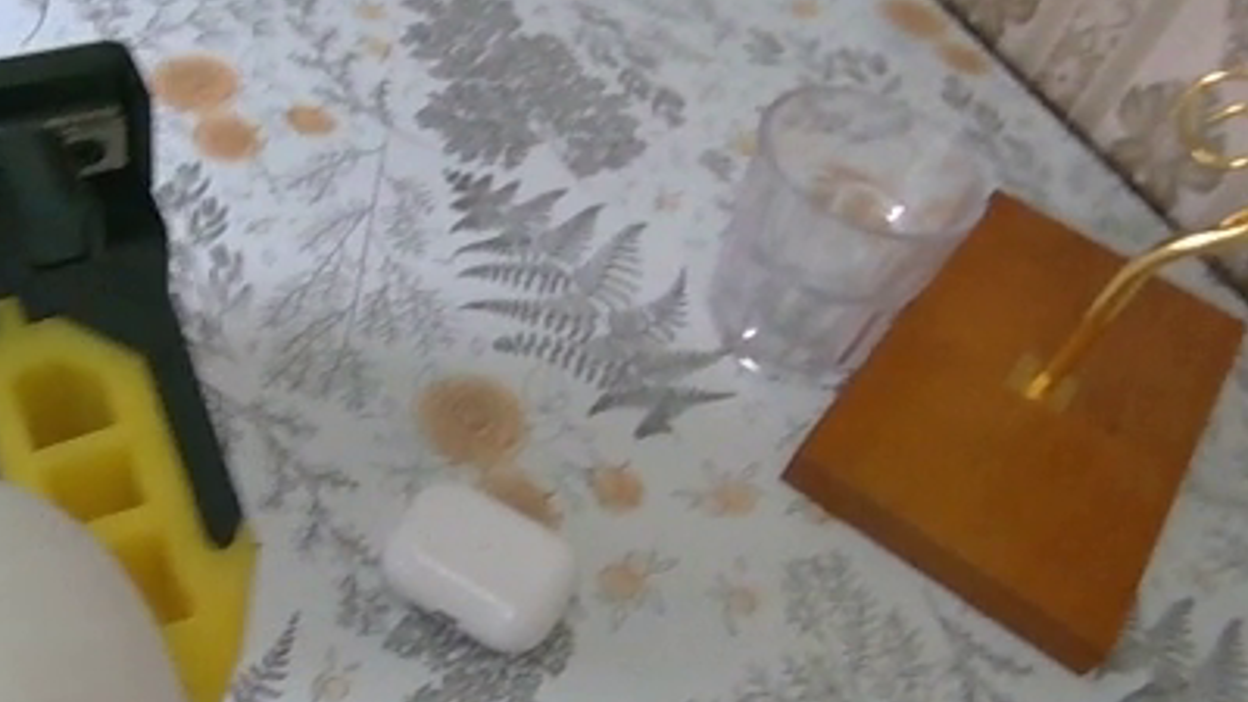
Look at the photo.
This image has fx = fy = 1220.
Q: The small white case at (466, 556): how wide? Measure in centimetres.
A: 5.6 centimeters.
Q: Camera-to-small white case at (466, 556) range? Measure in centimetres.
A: 38.2 centimeters.
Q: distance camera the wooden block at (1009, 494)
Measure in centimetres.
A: 43.6 centimeters.
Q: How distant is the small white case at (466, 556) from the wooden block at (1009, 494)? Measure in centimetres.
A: 20.4 centimeters.
